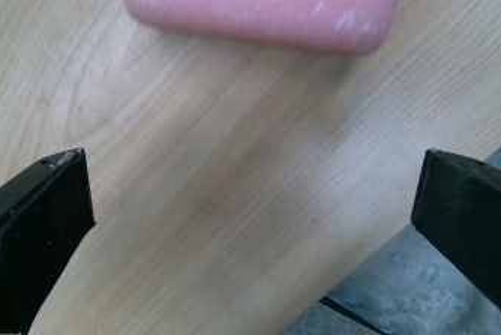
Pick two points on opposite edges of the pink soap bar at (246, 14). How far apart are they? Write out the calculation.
Physical size: about 7.2 cm
Edges: (131, 14), (393, 14)
Size in the image = 393 - 131 = 262 px
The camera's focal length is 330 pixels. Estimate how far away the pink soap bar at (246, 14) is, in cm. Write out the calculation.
Distance = focal length * physical size / size in the image = 330 * 7.2 / 262 = 9.1 cm
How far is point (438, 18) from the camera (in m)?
0.111
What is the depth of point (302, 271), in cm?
14.0
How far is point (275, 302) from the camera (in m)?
0.145
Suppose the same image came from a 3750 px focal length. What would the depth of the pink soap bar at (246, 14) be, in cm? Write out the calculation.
Distance = focal length * physical size / size in the image = 3750 * 7.2 / 262 = 103.1 cm
